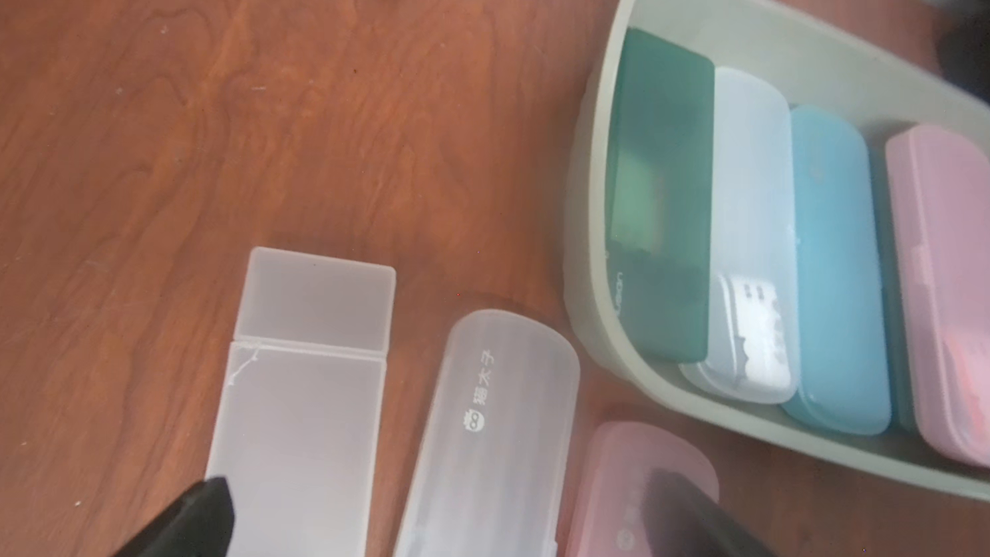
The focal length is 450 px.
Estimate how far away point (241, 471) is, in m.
0.192
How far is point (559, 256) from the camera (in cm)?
28.0
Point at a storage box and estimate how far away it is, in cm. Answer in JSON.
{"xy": [590, 187], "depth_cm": 22.5}
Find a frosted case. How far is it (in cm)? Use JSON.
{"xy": [491, 434], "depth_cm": 22.7}
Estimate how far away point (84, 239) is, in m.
0.221
